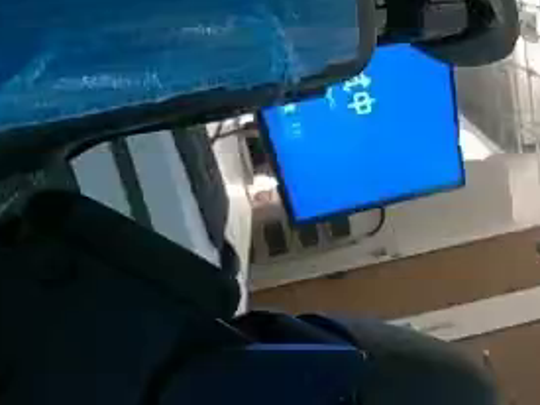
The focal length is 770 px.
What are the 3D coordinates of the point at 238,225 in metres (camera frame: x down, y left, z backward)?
(0.049, 0.063, -1.682)

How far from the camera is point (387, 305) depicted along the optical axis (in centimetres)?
440.9

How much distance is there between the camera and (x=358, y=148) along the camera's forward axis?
1.420 m

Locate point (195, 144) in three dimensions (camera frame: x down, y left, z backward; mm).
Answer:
(-95, 119, -1301)

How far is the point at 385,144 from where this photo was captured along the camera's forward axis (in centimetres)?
141.5

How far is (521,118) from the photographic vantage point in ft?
16.515

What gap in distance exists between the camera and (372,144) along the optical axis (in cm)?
141.5

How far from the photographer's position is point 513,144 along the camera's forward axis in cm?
508.4

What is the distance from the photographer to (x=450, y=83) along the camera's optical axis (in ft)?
4.430

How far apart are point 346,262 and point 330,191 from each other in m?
3.549

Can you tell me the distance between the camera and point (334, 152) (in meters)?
1.421

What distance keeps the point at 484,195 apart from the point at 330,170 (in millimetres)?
3674

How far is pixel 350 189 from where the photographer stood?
1468 mm

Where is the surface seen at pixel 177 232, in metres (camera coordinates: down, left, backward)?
(0.046, 0.135, -1.186)
